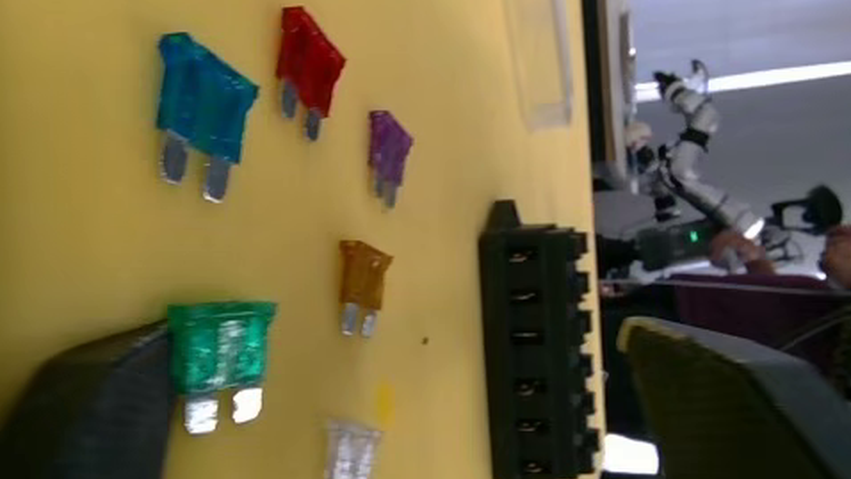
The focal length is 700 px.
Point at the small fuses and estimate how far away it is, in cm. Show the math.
Pixel: (362, 284)
Edges: (365, 243), (365, 337)
Span in pixels = 337 − 243 = 94 px
True span ≈ 2.1 cm
Depth = focal length × true span ÷ span in pixels = 700 × 2.1 ÷ 94 = 15.6 cm
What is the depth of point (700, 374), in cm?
8.2
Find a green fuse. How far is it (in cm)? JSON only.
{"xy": [218, 348], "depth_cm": 10.3}
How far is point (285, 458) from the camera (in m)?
0.12
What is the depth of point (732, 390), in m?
0.08
